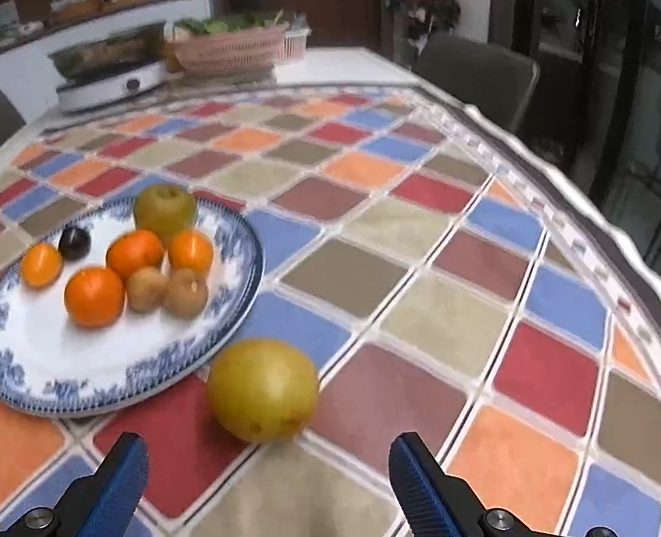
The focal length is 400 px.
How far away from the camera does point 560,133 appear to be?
6.093 ft

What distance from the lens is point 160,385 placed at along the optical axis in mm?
179

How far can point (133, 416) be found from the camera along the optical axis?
0.587ft

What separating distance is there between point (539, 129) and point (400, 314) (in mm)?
2064

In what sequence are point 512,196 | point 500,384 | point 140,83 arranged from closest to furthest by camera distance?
1. point 500,384
2. point 512,196
3. point 140,83

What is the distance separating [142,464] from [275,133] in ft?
1.440

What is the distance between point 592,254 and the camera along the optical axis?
12.38 inches

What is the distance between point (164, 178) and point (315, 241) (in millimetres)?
197

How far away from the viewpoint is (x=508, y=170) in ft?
1.416

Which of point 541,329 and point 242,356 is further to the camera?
point 541,329

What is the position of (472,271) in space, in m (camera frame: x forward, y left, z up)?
(0.280, -0.103, 0.001)

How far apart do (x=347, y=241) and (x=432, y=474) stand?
0.223 m

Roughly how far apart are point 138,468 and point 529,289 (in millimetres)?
271

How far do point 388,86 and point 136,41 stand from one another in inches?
18.79

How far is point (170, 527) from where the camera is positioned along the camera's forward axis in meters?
0.137

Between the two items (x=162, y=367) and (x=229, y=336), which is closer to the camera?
(x=162, y=367)

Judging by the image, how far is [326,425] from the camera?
0.601ft

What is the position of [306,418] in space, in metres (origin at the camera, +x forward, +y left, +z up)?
(0.159, 0.009, -0.062)

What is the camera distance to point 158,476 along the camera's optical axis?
15.5 centimetres

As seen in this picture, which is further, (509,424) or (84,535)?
(509,424)

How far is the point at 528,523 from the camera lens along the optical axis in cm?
14.4

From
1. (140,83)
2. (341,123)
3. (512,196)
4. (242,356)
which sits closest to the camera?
(242,356)

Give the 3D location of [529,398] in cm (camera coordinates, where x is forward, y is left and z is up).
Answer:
(19.8, -11.5, -6.8)
